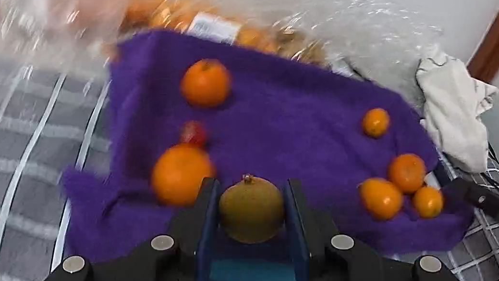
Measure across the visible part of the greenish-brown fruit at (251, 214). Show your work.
Real span: about 2.7 cm
Opposite edges: (251, 175), (251, 244)
Span in pixels = 244 - 175 = 69 px
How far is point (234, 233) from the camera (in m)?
0.106
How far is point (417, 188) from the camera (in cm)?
25.7
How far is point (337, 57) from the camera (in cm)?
38.2
